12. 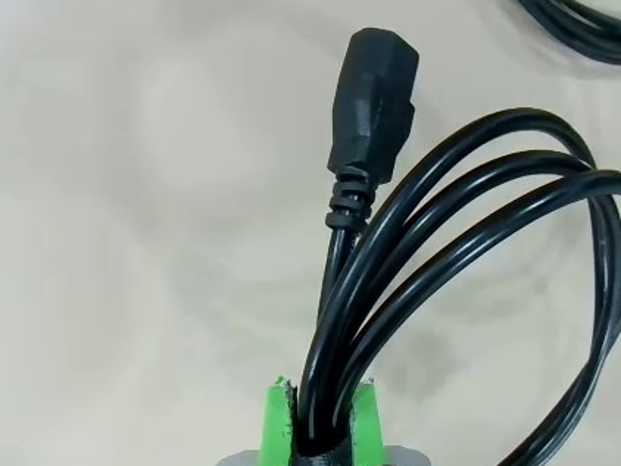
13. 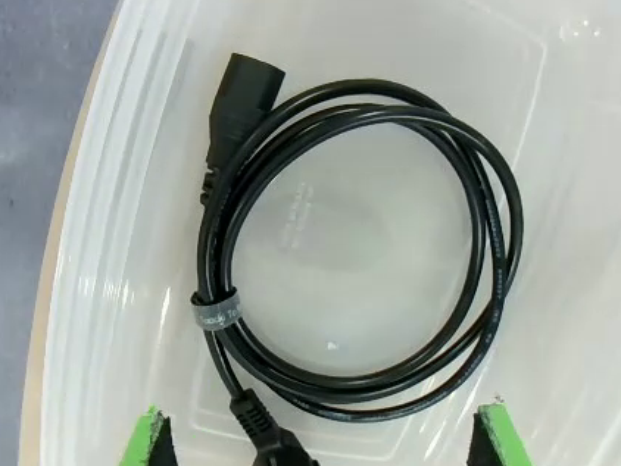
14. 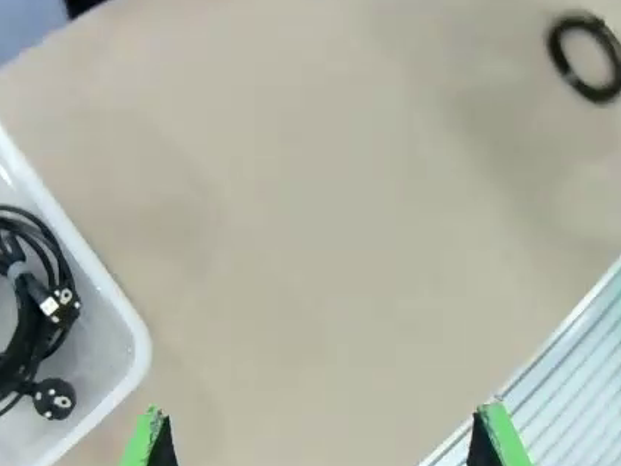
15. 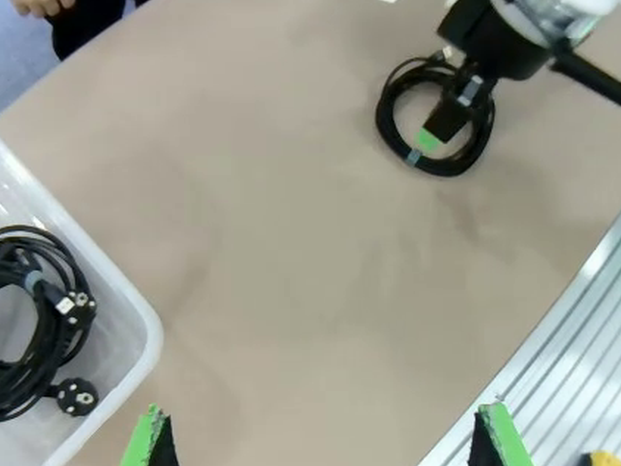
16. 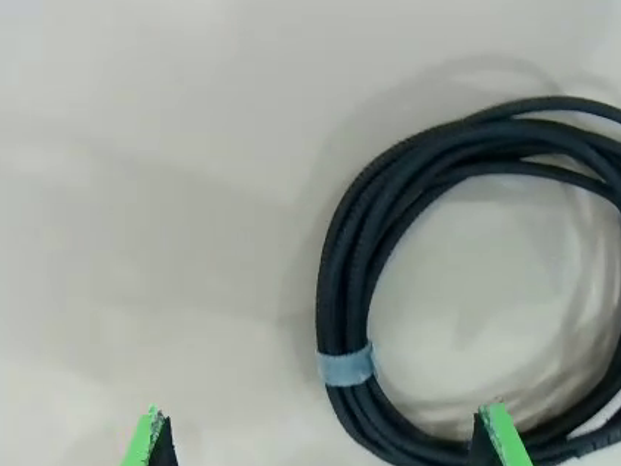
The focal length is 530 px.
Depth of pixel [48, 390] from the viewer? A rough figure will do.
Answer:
17 cm
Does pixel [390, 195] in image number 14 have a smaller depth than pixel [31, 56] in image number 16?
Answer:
no
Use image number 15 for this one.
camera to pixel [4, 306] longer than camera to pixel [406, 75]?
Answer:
no
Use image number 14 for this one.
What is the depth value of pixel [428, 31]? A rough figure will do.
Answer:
60 cm
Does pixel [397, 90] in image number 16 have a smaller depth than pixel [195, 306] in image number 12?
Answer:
yes
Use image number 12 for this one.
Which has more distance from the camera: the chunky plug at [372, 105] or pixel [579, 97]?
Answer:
pixel [579, 97]
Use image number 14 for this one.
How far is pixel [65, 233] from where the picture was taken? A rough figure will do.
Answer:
37 cm
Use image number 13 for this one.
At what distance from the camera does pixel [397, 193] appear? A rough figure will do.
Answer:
25 cm
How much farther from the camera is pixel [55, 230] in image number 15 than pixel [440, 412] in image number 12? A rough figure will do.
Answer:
22 cm
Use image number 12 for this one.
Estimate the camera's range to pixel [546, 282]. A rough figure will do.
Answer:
27 cm
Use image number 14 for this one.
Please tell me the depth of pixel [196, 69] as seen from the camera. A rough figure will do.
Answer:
53 cm
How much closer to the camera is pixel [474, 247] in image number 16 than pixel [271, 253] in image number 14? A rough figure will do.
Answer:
34 cm
